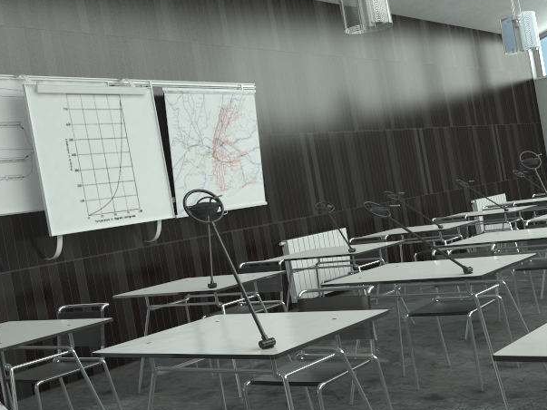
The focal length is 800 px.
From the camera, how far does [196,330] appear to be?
10.5 feet

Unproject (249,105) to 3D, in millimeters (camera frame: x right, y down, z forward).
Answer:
(-222, -941, 7627)

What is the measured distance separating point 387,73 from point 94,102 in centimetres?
488

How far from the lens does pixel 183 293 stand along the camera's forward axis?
15.7ft

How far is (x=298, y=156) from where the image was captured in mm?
8372

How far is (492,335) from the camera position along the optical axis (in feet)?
17.7

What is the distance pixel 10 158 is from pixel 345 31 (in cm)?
256

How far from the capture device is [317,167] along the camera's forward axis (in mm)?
8602

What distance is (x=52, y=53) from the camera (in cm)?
617

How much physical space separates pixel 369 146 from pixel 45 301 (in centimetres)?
477

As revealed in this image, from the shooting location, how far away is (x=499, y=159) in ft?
40.4

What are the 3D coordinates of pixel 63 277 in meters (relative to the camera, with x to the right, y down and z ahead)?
(-1.54, 0.53, 5.96)

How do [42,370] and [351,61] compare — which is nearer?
[42,370]

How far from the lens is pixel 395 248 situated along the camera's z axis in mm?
9616

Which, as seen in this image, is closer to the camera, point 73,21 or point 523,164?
point 523,164

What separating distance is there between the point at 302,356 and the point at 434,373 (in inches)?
53.3

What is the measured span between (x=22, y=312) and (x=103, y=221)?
871 millimetres

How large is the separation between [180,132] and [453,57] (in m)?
5.95

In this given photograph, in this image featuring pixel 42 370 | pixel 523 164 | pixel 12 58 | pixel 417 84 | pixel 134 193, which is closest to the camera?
pixel 42 370

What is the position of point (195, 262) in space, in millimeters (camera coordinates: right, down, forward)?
(-677, 501, 7020)

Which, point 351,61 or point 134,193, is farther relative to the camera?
point 351,61

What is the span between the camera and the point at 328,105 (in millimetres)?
8927

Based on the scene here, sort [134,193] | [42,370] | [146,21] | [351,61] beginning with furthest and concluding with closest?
[351,61] → [146,21] → [134,193] → [42,370]
